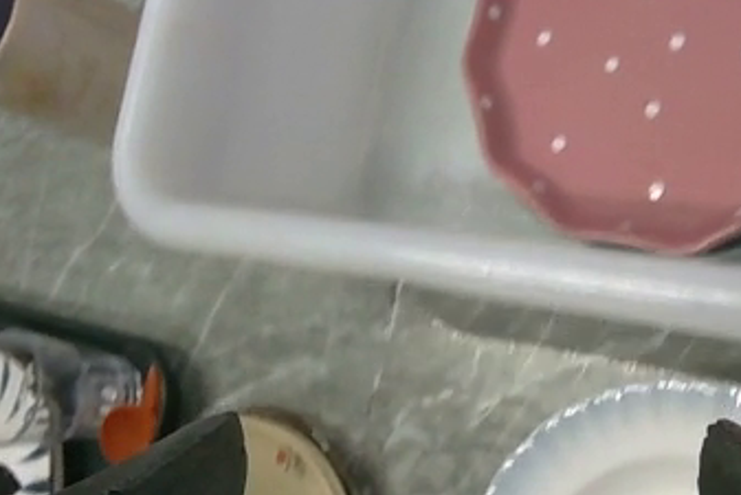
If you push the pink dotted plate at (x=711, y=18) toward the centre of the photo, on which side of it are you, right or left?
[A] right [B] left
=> A
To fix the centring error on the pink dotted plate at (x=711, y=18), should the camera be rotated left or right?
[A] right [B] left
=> A
